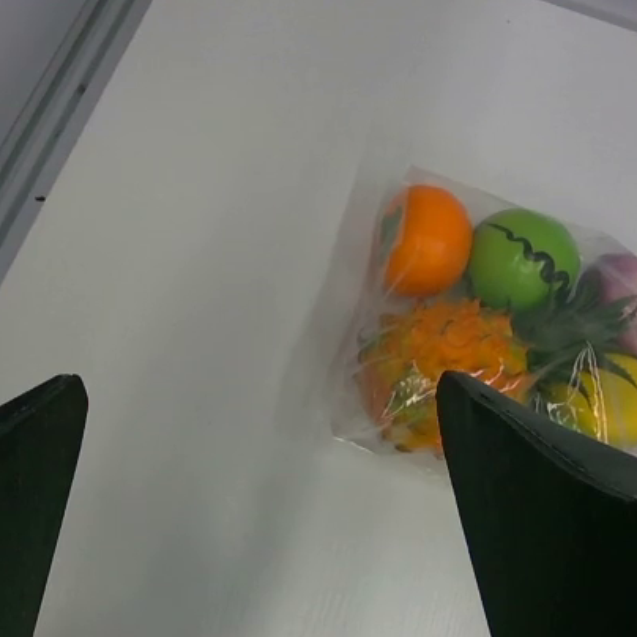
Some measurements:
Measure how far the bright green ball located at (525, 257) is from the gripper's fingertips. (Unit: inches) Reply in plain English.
12.9 inches away.
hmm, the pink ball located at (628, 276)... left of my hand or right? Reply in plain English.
Going by the photo, right.
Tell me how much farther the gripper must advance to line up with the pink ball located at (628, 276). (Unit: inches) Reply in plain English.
About 8.7 inches along the axis.
